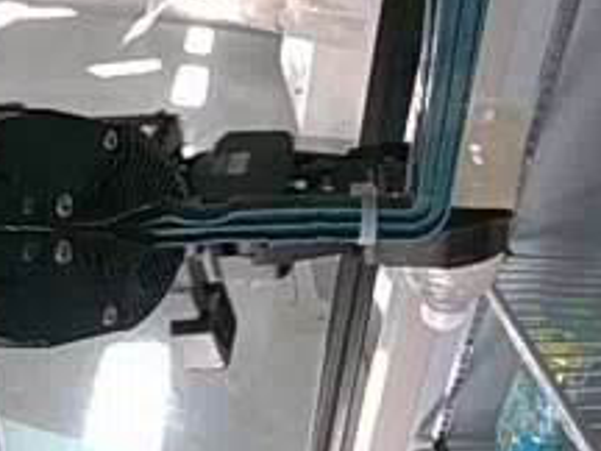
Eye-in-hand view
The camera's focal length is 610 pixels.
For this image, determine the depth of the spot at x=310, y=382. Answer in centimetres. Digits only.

73.8

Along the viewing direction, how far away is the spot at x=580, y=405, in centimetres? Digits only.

54.6

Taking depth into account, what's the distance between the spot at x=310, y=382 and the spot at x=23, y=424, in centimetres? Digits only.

40.7

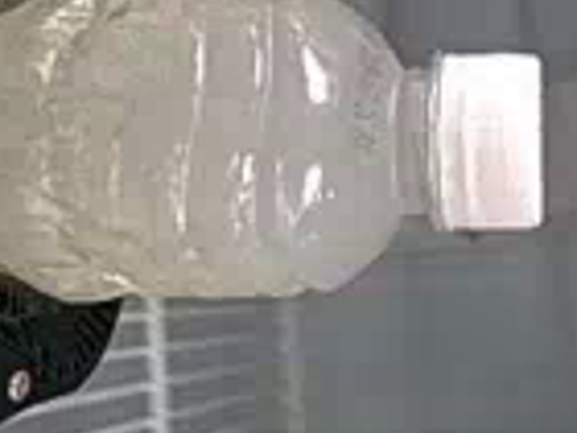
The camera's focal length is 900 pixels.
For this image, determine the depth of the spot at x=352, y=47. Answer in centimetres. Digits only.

14.8

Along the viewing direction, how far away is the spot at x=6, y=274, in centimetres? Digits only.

15.9

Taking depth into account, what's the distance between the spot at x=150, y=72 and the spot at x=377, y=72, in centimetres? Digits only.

3.7

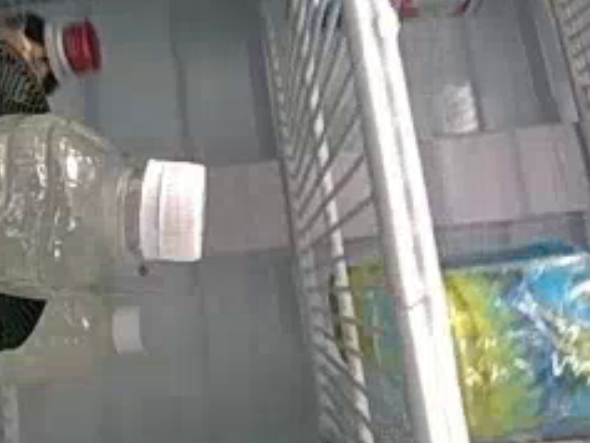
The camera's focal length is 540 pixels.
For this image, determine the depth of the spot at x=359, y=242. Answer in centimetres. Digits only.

49.8

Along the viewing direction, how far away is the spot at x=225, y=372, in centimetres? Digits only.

51.0

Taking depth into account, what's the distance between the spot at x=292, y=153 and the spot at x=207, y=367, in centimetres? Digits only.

21.5

